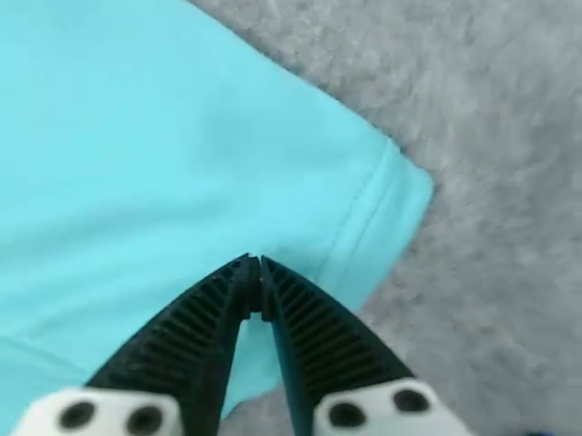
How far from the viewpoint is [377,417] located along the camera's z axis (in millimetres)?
73

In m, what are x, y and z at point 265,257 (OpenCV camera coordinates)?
(-0.006, 0.014, 0.131)

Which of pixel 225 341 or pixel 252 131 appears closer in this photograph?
pixel 225 341

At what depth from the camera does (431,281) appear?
16.4cm

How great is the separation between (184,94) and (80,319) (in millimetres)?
88

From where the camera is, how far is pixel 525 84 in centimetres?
14.2

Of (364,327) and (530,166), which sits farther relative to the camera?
(530,166)

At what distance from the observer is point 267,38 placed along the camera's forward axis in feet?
0.431

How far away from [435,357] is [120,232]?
5.36 inches

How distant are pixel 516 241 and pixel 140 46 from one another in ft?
0.500

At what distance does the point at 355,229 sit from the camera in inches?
5.63

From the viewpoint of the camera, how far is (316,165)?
5.47 inches

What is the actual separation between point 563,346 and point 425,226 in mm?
90

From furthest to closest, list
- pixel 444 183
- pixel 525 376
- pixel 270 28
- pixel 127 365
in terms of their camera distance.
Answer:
1. pixel 525 376
2. pixel 444 183
3. pixel 270 28
4. pixel 127 365

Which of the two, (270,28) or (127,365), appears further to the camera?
(270,28)

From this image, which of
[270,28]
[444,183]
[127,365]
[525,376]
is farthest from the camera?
[525,376]

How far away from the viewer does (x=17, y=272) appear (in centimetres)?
14.4

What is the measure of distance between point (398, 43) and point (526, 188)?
73mm

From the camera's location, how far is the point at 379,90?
0.139 m

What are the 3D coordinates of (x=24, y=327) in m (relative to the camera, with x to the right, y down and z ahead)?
(-0.094, 0.041, 0.149)

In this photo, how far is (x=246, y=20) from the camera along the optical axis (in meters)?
0.129

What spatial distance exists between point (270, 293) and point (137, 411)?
0.167 ft

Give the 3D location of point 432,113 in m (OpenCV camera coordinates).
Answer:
(0.051, -0.034, 0.143)
